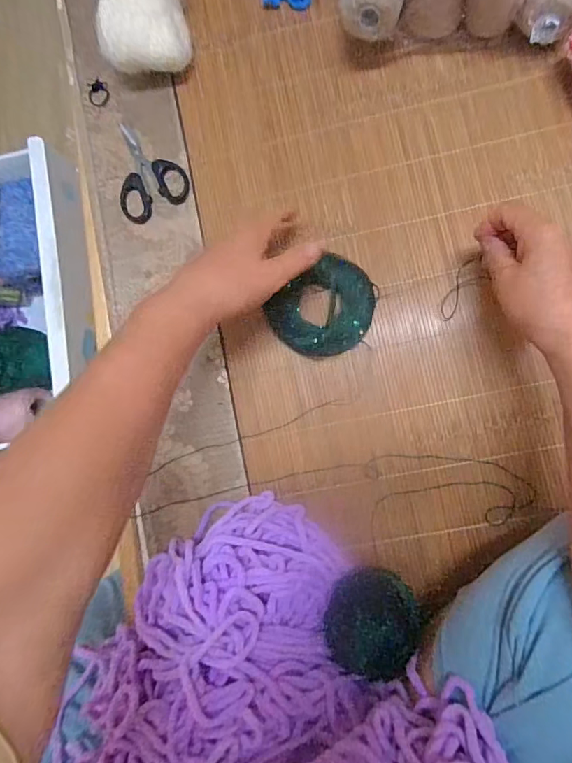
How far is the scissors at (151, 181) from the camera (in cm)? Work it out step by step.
Opposite edges: (132, 130), (132, 224)
Physical size across the line of sight ≈ 10.0 cm
Apparent size = 224 − 130 = 94 px
Focal length ≈ 450 px
Depth = focal length × physical size ÷ apparent size = 450 × 10.0 ÷ 94 = 47.9 cm
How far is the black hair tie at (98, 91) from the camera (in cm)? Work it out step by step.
Opposite edges: (98, 78), (98, 108)
Physical size across the line of sight ≈ 3.3 cm
Apparent size = 108 − 78 = 30 px
Depth = focal length × physical size ÷ apparent size = 450 × 3.3 ÷ 30 = 49.5 cm
